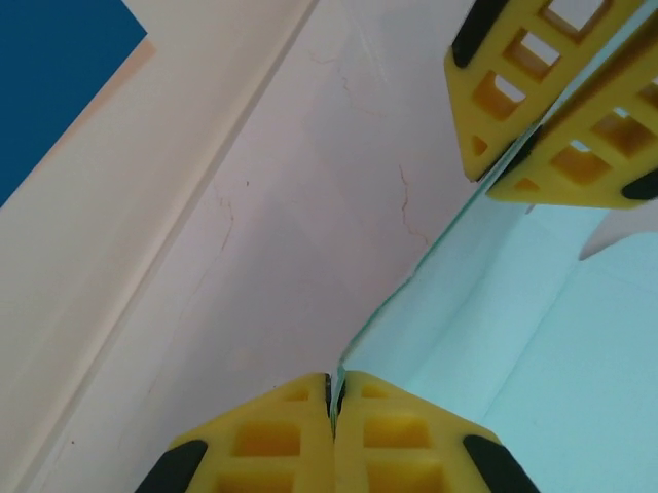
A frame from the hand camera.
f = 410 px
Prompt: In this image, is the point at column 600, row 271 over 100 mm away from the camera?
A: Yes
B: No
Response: A

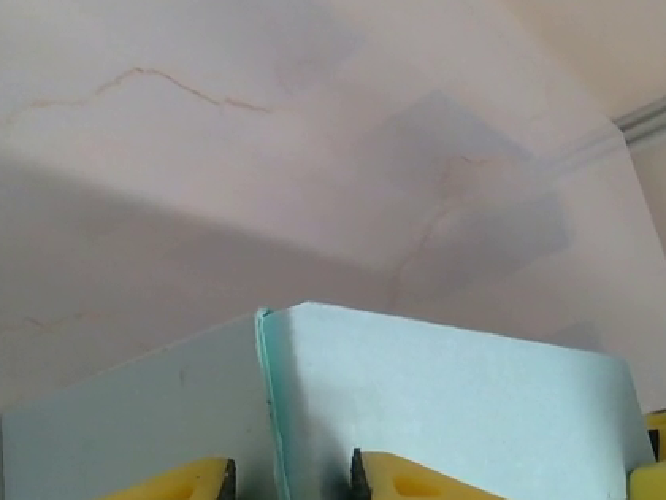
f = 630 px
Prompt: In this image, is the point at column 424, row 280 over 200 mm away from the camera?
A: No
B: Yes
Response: B

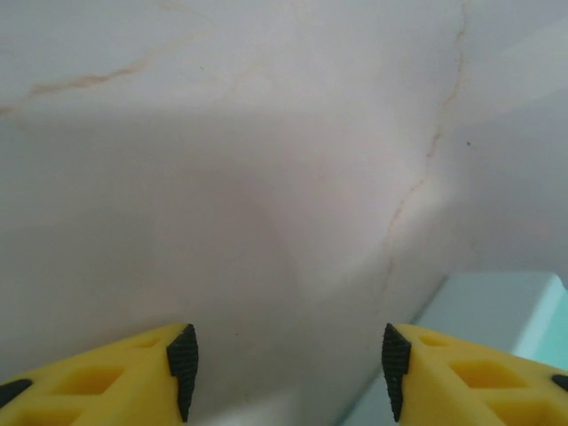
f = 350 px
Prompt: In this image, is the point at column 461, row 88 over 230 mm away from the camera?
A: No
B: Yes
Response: A

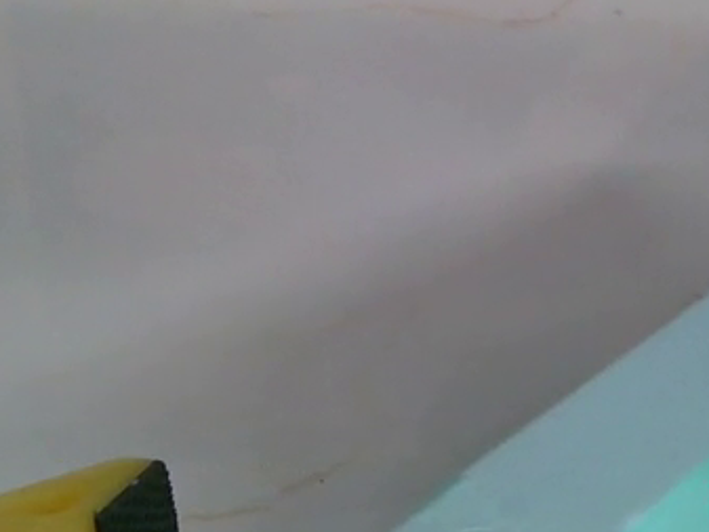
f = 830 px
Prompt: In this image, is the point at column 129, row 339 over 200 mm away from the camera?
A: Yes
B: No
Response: A

